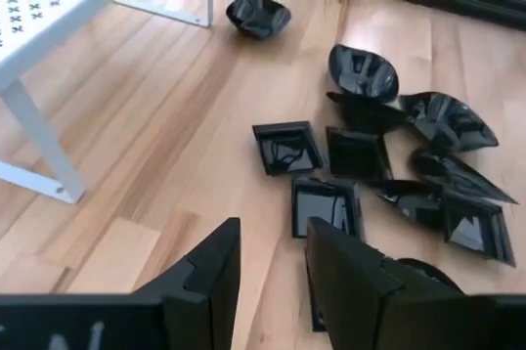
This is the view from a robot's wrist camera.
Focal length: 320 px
Is the square black plate seen at (286, 145) located at the right of the gripper, in this picture?
yes
fingertips to the dark plate seen at (363, 72), forward component along the gripper's axis only in cm?
32.1
The dark plate seen at (363, 72): lateral and vertical shift needed to align the TCP in cm? Count right and down as positive.
+13.5, -4.6
Is the square black plate seen at (286, 145) beyond where the jaws end up after a 10 centimetres advance along their pointing direction?
yes
